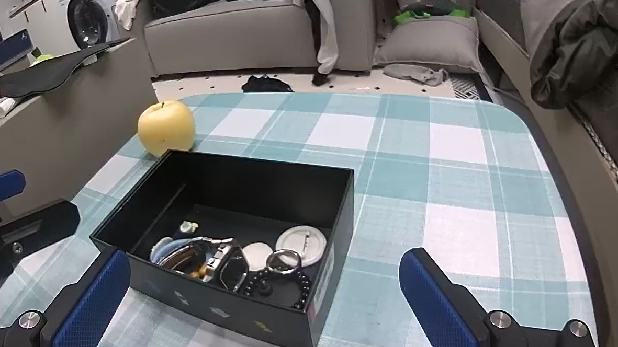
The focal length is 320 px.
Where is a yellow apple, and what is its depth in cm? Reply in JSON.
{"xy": [167, 127], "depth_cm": 36.9}
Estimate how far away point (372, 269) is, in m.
0.234
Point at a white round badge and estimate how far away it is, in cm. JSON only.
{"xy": [302, 241], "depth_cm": 26.3}
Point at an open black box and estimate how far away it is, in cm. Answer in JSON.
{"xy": [257, 322], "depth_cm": 17.7}
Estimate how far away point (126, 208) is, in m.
0.245
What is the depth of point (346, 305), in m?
0.213
